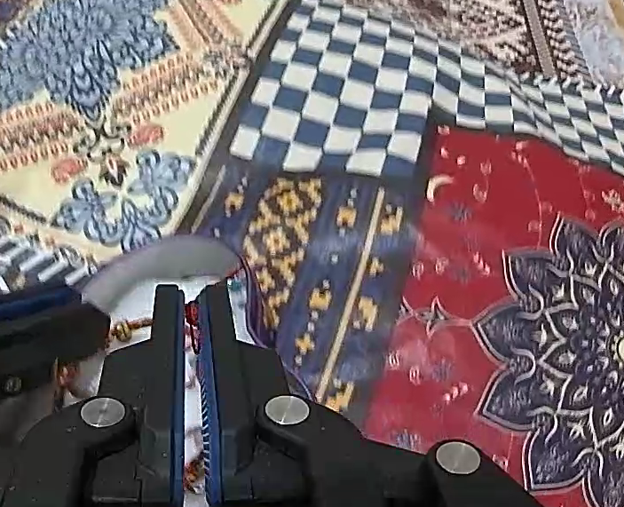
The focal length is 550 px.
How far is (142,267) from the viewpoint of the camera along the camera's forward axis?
0.616 ft

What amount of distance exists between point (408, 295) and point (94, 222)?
0.136 m

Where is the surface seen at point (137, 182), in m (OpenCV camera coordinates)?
(-0.077, -0.031, 0.234)

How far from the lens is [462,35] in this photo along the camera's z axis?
0.365m

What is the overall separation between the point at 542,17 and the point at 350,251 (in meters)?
0.303

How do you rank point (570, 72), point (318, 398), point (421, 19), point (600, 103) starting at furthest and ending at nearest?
point (421, 19), point (570, 72), point (600, 103), point (318, 398)

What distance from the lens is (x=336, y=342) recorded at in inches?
7.68

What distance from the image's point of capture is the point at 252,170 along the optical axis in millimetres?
240

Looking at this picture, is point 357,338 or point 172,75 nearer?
point 357,338

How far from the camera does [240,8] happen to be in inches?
11.29

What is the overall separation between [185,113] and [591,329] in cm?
20.2

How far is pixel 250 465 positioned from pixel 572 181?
0.679ft

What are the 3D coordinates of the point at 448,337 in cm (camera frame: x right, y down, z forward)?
(4.9, 3.0, 19.0)

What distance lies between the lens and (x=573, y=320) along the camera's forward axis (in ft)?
0.620

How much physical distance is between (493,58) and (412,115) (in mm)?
134

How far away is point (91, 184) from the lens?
23.3cm

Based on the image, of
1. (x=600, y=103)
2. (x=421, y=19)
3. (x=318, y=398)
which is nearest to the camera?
(x=318, y=398)

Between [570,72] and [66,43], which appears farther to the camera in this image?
[570,72]

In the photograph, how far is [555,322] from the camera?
0.189 meters

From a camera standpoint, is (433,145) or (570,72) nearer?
(433,145)

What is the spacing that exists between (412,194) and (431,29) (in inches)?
7.01

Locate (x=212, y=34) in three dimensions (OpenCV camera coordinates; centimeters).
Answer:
(-5.1, -11.7, 27.4)

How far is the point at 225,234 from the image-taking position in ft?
0.732
